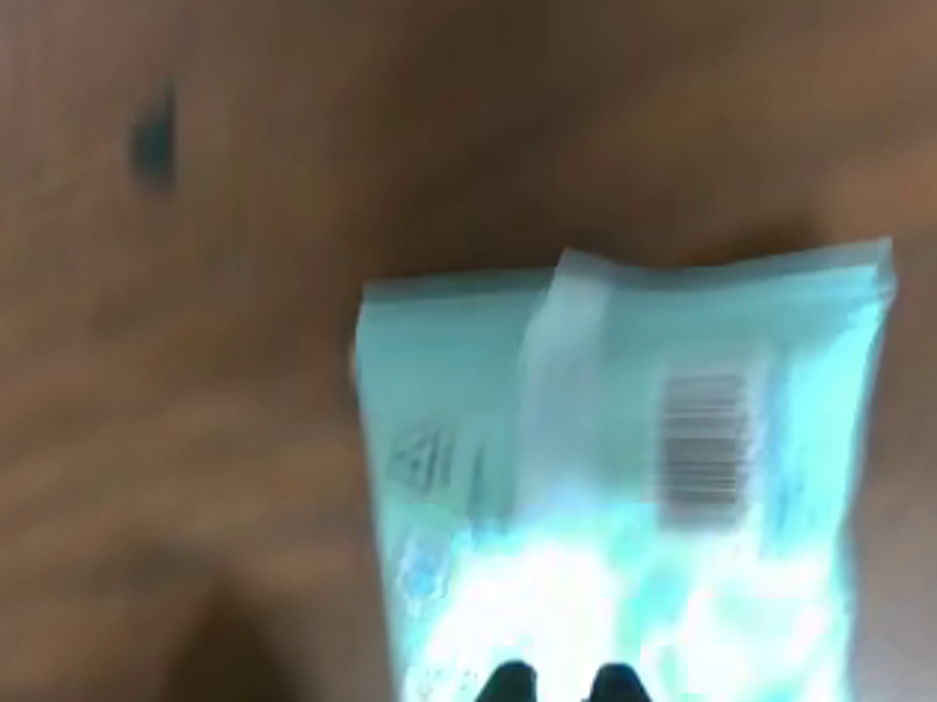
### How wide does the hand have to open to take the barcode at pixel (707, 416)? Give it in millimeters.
~13 mm.

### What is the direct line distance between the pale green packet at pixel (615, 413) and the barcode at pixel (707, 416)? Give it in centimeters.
~1.3 cm.

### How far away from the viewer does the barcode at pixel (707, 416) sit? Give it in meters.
~0.139 m.

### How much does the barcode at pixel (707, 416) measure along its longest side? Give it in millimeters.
~23 mm.

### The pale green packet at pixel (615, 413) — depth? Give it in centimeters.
~14.1 cm.

